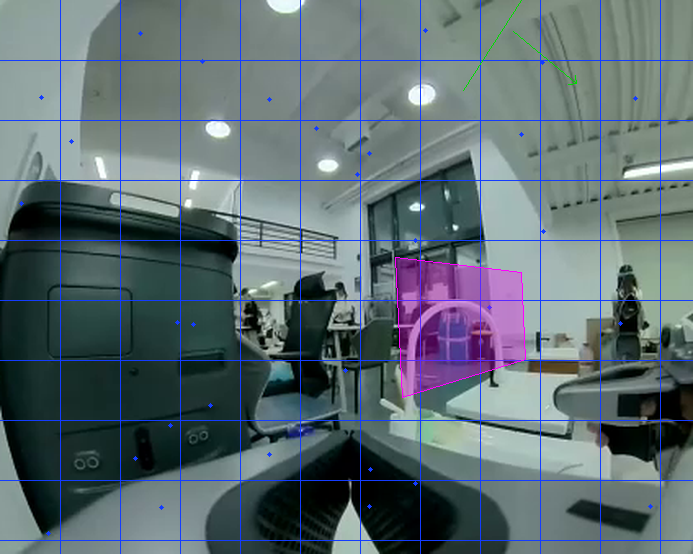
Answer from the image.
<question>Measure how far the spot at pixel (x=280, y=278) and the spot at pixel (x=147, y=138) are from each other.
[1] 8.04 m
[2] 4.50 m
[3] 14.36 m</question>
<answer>2</answer>
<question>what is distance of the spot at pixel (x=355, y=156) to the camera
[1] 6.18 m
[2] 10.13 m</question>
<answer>1</answer>
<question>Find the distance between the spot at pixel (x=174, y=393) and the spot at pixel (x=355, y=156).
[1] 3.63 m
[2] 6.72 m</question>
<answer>2</answer>
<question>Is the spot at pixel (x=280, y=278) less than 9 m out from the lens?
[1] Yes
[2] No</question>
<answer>1</answer>
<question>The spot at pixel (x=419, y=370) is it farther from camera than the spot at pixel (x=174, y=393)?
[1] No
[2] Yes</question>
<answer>2</answer>
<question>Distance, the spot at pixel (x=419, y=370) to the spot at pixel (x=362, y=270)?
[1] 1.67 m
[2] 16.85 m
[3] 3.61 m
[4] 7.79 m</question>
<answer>3</answer>
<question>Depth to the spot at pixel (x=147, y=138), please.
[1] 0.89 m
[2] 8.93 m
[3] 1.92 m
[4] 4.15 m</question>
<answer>4</answer>
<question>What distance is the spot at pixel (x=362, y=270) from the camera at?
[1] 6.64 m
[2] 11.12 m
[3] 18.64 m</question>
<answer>1</answer>
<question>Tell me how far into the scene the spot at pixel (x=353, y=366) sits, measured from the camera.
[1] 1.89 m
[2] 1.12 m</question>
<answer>1</answer>
